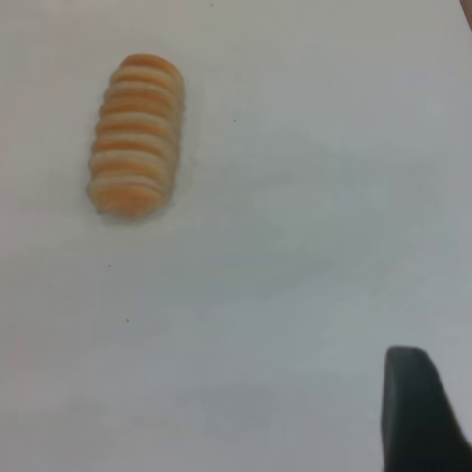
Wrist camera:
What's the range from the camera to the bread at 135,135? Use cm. The estimated depth of the bread at 135,135 from the camera is 44.8 cm.
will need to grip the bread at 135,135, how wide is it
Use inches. The estimated width of the bread at 135,135 is 2.5 in.
